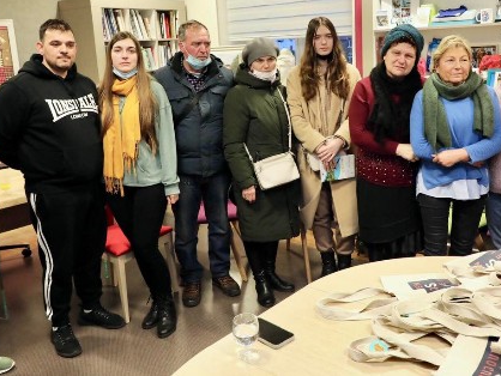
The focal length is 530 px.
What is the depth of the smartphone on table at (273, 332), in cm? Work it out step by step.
Edge pixels: (257, 320), (294, 338)
Physical size ~ 9.8 cm
Size in pixels = sqrt((294 - 257)**2 + (338 - 320)**2) = 41 px
Distance = focal length * physical size / size in pixels = 530 * 9.8 / 41 = 126.7 cm
